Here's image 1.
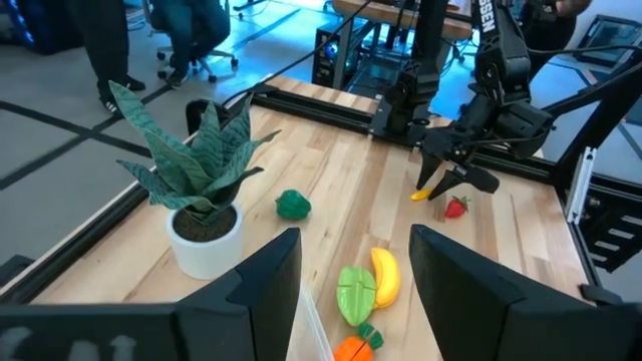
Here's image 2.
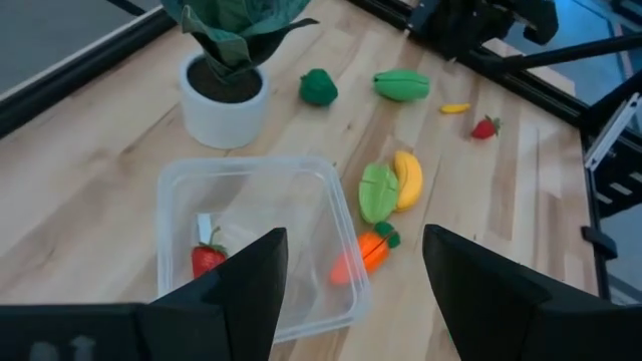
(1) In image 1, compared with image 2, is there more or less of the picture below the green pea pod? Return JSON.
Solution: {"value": "less"}
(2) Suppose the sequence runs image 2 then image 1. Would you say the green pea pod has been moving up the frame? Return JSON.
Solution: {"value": "no"}
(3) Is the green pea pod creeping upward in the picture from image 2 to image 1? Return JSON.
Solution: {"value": "no"}
